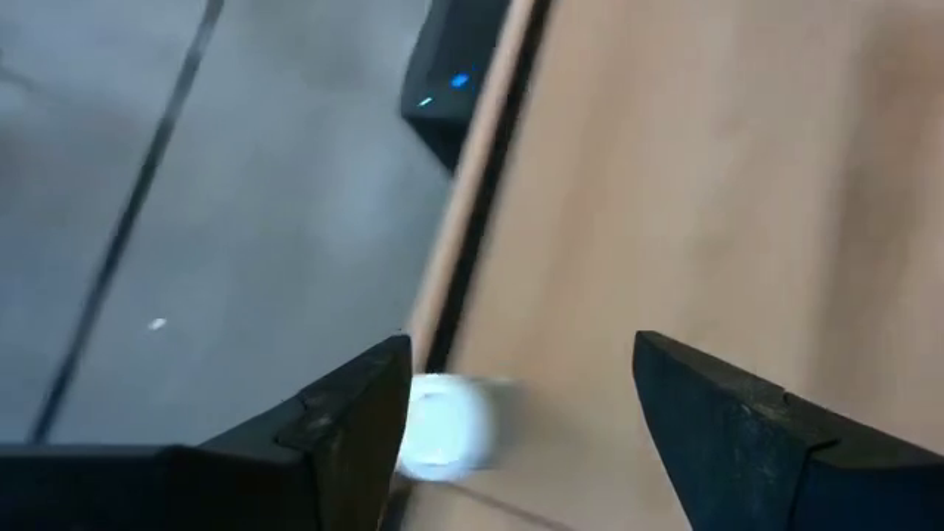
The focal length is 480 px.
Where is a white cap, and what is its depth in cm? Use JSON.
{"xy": [441, 425], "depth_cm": 21.6}
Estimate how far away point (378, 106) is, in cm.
148.1
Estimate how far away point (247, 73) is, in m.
1.64
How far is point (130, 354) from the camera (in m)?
1.47
